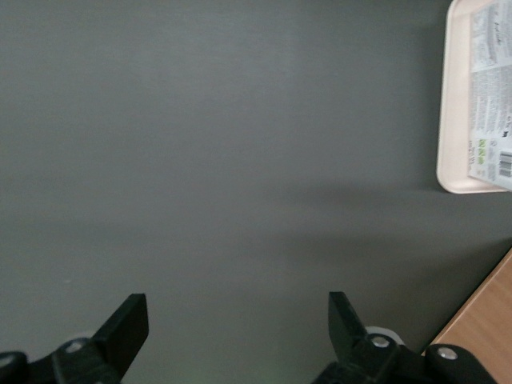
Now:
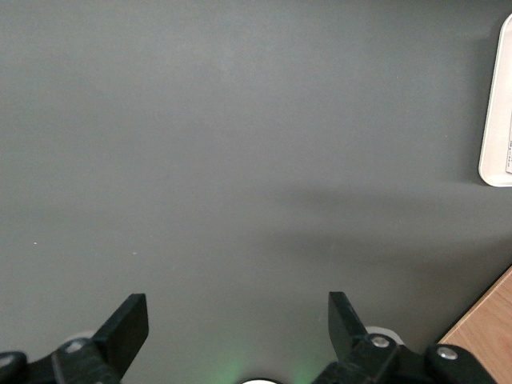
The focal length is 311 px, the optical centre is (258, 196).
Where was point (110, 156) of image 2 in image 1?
[29, 175]
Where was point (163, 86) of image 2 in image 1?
[79, 96]
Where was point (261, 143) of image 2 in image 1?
[191, 155]
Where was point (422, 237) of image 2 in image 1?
[379, 253]
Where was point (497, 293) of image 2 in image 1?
[467, 313]
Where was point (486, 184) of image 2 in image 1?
[446, 191]
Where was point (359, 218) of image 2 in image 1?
[308, 234]
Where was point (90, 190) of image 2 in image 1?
[12, 213]
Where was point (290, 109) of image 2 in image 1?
[220, 115]
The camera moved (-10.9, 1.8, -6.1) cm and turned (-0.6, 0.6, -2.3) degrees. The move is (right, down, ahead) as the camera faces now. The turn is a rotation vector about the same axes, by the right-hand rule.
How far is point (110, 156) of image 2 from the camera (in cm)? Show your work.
Match in image 1: (29, 175)
Lens distortion: small
With the camera's turn undone = (29, 175) rotated by (0.6, -0.6, 2.3) degrees = (25, 162)
Parallax in x = 25 - 110 = -85 px
Pixels from centre = 25 - 258 = -233 px
Depth = (focal length * move right - pixels from centre * move ahead) / parallax = (311 * (-10.9) - (-233) * (-6.1)) / (-85) = (-3389.9 - 1421.3) / (-85) = -4811.2 / (-85) = 56.6 cm
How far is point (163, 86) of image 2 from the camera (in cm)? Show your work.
Match in image 1: (79, 96)
Lens distortion: small
With the camera's turn undone = (79, 96) rotated by (0.6, -0.6, 2.3) degrees = (78, 85)
Parallax in x = 78 - 163 = -85 px
Pixels from centre = 78 - 258 = -180 px
Depth = (focal length * move right - pixels from centre * move ahead) / parallax = (311 * (-10.9) - (-180) * (-6.1)) / (-85) = (-3389.9 - 1098) / (-85) = -4487.9 / (-85) = 52.8 cm
